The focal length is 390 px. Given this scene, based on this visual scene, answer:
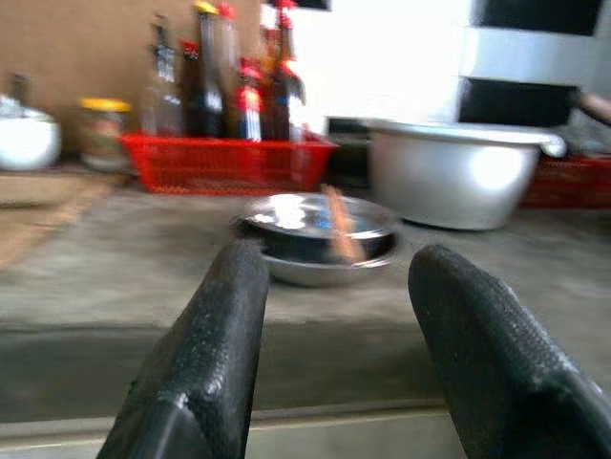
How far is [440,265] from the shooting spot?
86mm

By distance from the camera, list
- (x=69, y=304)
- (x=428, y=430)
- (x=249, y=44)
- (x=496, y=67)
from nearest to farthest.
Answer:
1. (x=69, y=304)
2. (x=428, y=430)
3. (x=249, y=44)
4. (x=496, y=67)

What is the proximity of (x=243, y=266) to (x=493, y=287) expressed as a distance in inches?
1.95

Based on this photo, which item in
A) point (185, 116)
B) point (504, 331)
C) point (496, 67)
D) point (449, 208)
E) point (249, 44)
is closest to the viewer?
point (504, 331)

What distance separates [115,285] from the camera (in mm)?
297

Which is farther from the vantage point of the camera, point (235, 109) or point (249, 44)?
point (249, 44)

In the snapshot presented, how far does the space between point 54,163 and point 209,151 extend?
336 mm

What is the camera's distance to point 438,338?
0.083 meters

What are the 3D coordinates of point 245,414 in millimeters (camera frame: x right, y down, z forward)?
(-10, 32, 64)

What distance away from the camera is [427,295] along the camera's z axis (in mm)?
90

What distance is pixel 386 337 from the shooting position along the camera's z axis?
0.279 metres

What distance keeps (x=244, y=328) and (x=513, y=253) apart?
1.386 feet

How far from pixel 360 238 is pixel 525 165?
269 millimetres

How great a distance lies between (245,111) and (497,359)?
1.820 feet

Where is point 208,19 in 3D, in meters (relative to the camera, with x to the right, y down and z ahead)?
(-0.139, -0.293, 0.557)

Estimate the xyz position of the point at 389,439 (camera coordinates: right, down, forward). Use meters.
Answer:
(0.068, 0.172, 0.308)

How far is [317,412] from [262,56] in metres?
0.524

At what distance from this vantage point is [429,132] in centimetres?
42.6

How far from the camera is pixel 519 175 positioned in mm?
454

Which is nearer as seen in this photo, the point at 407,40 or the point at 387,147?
the point at 387,147

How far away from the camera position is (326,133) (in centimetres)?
79.4

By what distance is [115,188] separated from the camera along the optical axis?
0.580 m

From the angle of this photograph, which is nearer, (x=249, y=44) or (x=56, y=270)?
(x=56, y=270)
